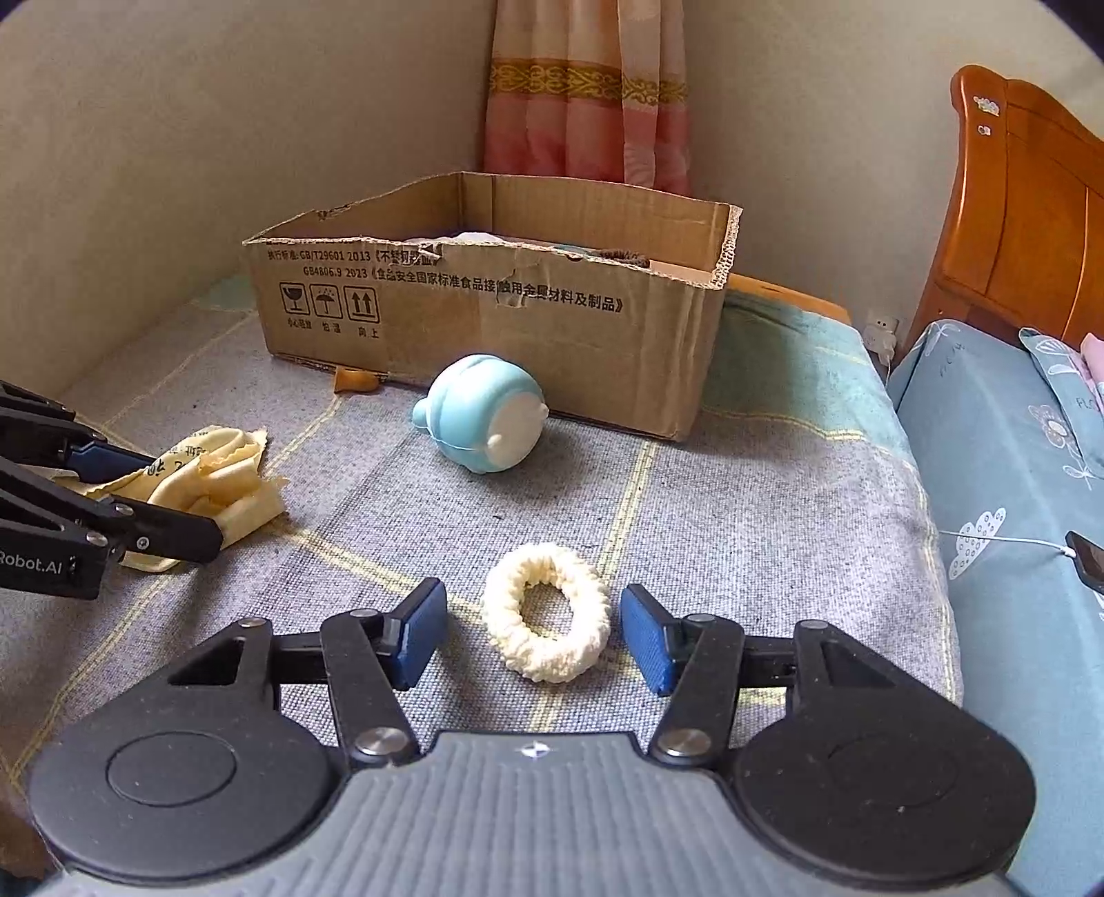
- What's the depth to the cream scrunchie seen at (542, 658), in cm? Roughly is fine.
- 14 cm.
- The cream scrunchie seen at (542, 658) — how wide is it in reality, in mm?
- 39 mm.
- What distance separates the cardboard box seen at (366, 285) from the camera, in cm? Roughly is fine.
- 23 cm.
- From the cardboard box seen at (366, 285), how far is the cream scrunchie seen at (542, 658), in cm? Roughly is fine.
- 19 cm.
